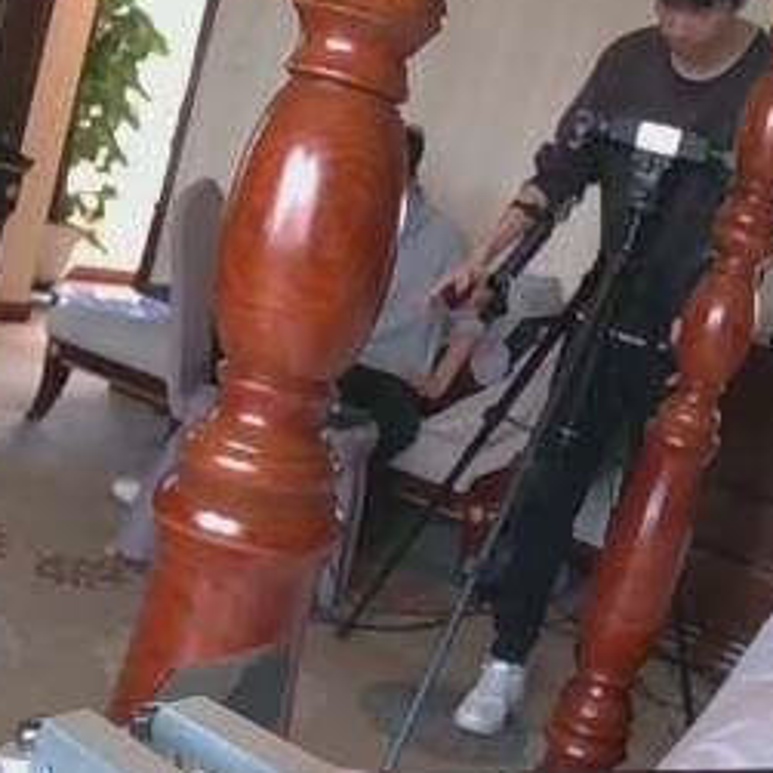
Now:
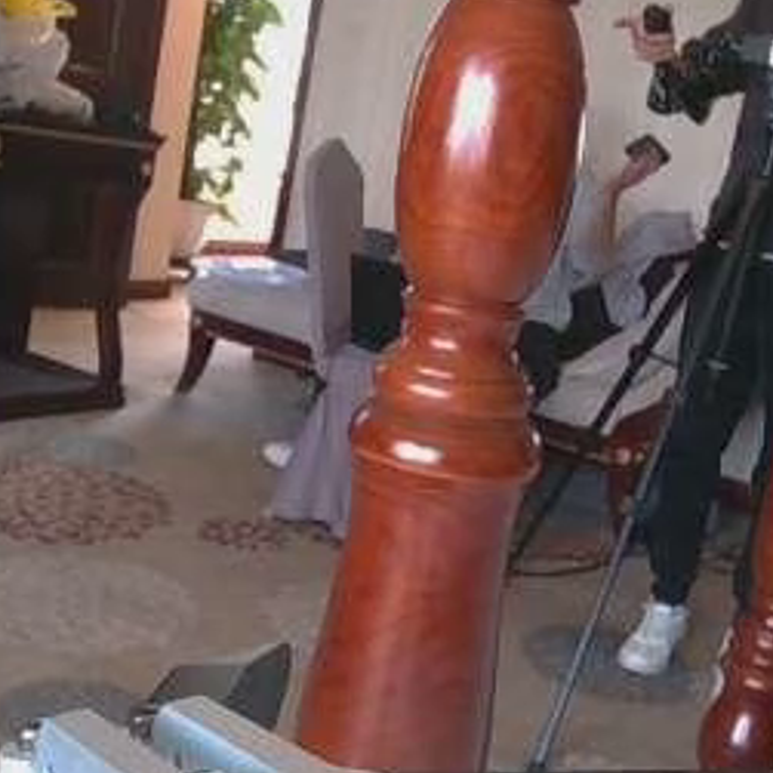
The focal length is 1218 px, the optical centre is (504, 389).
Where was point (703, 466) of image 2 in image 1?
[556, 527]
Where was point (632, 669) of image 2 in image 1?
[467, 728]
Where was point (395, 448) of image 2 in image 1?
[196, 517]
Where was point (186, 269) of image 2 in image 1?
[48, 294]
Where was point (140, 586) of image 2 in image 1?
out of view
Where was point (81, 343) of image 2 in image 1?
out of view
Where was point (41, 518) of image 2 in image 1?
out of view
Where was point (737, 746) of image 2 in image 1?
out of view
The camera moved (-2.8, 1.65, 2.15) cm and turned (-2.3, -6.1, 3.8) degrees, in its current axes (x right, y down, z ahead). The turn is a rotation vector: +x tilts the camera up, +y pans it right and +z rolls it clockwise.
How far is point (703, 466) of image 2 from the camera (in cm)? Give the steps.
Same point in image 1: (556, 527)
Lens distortion: small
With the camera's turn undone = (556, 527) rotated by (2.3, 6.1, -3.8) degrees = (694, 471)
Parallax in x = 694 - 703 = -9 px, too small to triangulate
Depth ≈ 239.4 cm
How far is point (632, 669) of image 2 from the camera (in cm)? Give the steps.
Same point in image 1: (467, 728)
Lens distortion: small
With the camera's turn undone = (467, 728) rotated by (2.3, 6.1, -3.8) degrees = (617, 674)
Parallax in x = 617 - 632 = -15 px
Pixels from centre = 617 - 504 = 113 px
Depth = (focal length * move right - pixels from centre * move ahead) / parallax = (1218 * (-2.8) - 113 * 2.15) / (-15) = (-3410.4 - 242.95) / (-15) = -3653.35 / (-15) = 243.6 cm
